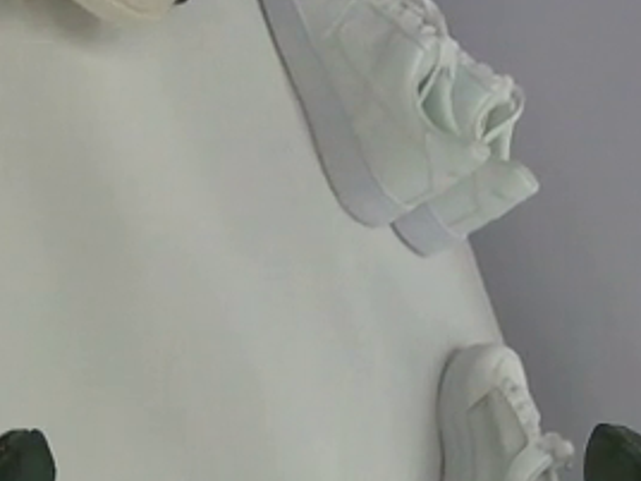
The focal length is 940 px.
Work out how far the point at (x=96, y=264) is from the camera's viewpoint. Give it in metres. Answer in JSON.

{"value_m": 0.49}

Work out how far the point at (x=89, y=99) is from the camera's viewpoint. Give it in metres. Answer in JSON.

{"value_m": 0.55}

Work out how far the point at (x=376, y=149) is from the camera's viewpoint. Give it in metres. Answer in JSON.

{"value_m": 0.72}

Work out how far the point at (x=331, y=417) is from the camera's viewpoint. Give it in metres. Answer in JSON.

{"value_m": 0.60}

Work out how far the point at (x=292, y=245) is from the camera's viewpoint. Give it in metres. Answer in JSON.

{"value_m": 0.65}

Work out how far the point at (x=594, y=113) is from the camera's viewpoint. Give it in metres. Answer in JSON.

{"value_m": 0.92}

